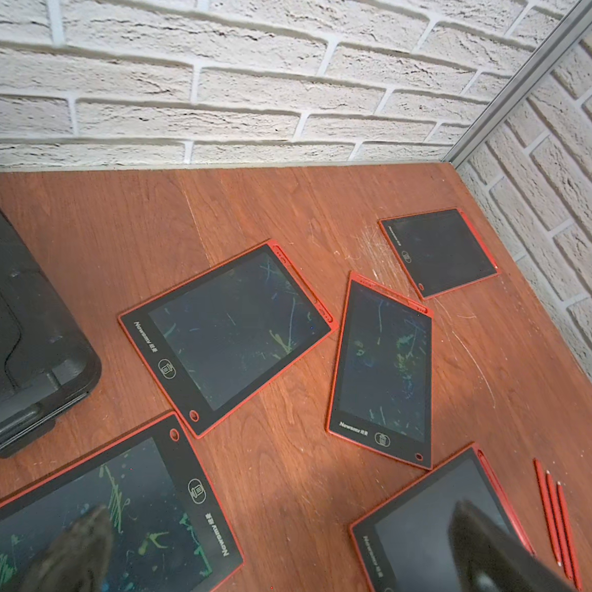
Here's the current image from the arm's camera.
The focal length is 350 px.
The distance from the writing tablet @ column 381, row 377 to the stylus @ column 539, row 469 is 10.1 in.
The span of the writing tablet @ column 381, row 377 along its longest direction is 8.5 in.
